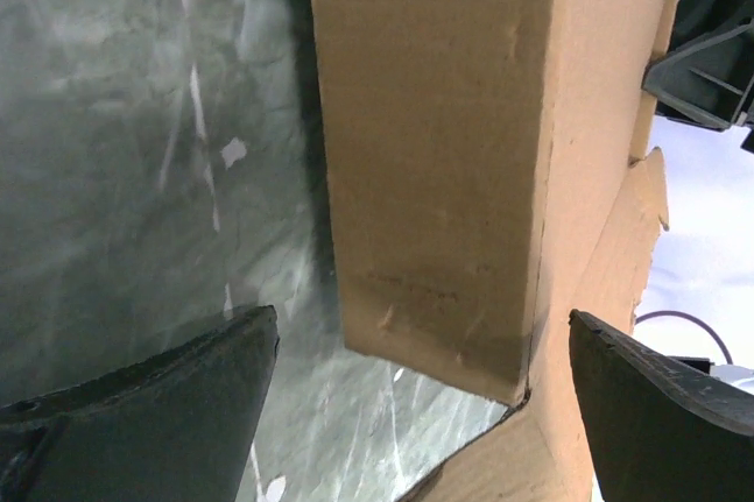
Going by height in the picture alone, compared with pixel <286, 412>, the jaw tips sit higher.
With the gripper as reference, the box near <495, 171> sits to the right.
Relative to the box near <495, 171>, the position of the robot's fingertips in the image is lower.
